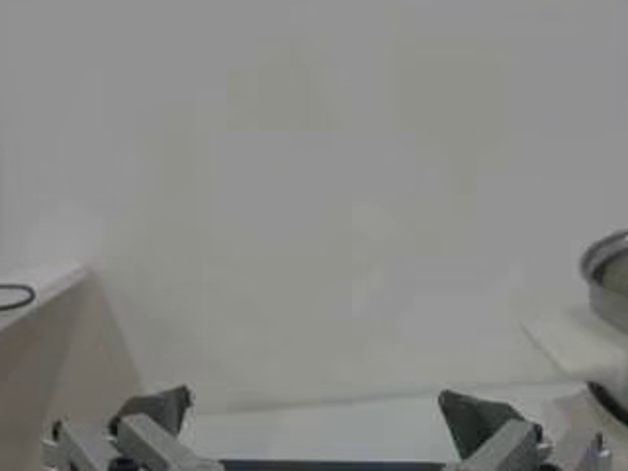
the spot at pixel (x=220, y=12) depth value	718 millimetres
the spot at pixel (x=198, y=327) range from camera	772 millimetres
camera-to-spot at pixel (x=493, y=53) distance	690 millimetres
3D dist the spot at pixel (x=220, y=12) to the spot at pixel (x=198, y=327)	365 millimetres
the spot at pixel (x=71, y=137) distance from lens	759 millimetres
